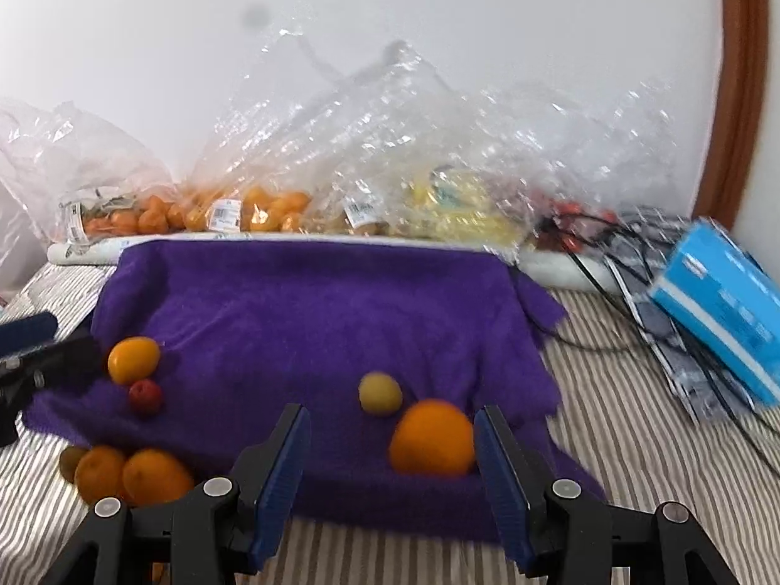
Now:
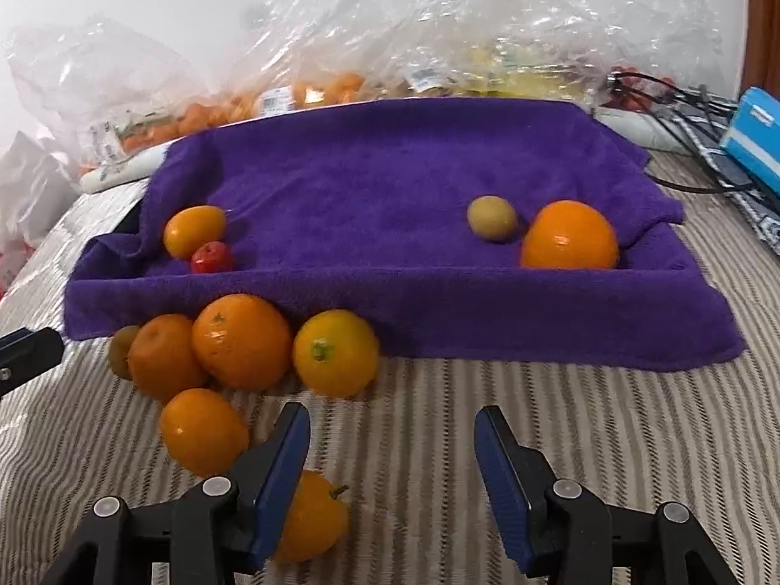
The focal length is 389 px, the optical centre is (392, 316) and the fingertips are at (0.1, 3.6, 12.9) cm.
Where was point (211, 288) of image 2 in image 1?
[139, 435]
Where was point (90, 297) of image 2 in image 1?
[46, 405]
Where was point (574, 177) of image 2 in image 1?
[477, 345]
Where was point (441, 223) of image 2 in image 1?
[340, 391]
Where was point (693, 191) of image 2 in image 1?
[605, 350]
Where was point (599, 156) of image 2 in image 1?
[504, 327]
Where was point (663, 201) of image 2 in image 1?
[540, 398]
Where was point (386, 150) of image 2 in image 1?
[313, 290]
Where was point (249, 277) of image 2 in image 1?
[170, 429]
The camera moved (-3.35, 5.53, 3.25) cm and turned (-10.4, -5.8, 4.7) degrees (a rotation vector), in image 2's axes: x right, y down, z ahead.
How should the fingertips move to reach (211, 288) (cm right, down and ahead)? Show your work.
In image 1: (139, 435)
Lens distortion: too large to triangulate
Estimated depth ~ 15.4 cm
Right of the camera ~ -7.8 cm
Down from the camera ~ -1.2 cm
Offset = (right, down, depth) - fingertips = (-7.8, -1.2, 15.4) - (0.1, 3.6, 12.9) = (-7.9, -4.8, 2.5) cm
Between the fingers? no
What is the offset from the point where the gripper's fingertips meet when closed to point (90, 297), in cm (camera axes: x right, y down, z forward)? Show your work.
In image 1: (46, 405)
Lens distortion: too large to triangulate
Estimated depth ~ 17.4 cm
Right of the camera ~ -17.4 cm
Down from the camera ~ -1.1 cm
Offset = (right, down, depth) - fingertips = (-17.4, -1.1, 17.4) - (0.1, 3.6, 12.9) = (-17.5, -4.7, 4.5) cm
Between the fingers? no
